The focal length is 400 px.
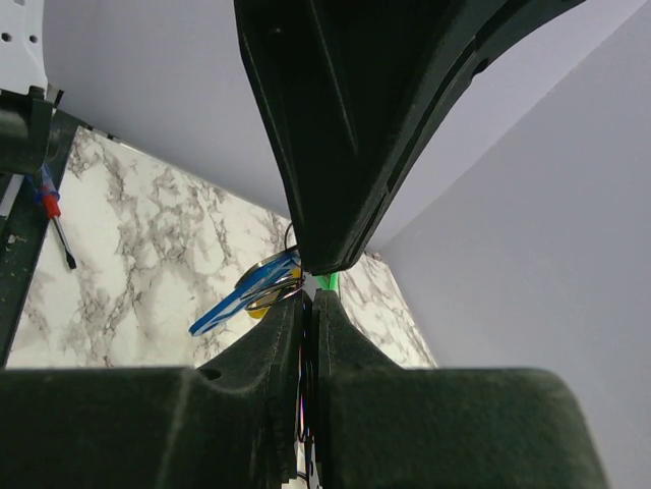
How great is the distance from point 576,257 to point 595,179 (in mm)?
147

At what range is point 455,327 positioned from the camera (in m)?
0.83

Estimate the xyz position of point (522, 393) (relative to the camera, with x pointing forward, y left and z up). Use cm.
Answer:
(3.1, -1.5, -1.2)

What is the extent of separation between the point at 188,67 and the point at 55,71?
183mm

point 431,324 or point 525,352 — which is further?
point 431,324

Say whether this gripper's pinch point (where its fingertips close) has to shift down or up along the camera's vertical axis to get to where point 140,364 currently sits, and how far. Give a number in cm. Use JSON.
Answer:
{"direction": "down", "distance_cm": 9.7}

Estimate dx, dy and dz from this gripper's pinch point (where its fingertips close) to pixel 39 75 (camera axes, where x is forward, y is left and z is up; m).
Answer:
(0.162, 0.223, 0.155)

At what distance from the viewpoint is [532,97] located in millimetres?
834

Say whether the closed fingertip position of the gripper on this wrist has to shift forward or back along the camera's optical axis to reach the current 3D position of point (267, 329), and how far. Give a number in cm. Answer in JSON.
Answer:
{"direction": "back", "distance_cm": 4.7}

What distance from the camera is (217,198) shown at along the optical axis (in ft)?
2.25

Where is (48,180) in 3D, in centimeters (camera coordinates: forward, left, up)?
(44.6, 31.7, 7.5)

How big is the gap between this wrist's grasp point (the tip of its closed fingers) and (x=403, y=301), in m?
0.80

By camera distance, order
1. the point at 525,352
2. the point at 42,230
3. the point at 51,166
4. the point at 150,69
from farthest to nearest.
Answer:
the point at 525,352 > the point at 150,69 > the point at 51,166 > the point at 42,230

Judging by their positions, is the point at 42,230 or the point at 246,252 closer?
the point at 42,230

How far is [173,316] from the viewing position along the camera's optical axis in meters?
0.46

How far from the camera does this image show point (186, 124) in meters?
0.67

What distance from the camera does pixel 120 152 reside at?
0.59 meters

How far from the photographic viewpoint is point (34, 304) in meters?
0.36

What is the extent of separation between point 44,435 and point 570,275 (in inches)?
31.69

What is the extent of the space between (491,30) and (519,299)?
730 mm

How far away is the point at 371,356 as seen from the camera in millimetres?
83

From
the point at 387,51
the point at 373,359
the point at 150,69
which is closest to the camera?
the point at 373,359

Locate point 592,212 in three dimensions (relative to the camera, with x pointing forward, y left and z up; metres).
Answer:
(0.701, -0.469, 0.062)

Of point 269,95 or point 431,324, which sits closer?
point 269,95

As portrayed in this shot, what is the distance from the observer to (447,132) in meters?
0.84

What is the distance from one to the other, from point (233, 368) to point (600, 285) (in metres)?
0.75

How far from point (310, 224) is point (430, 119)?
1.90 inches
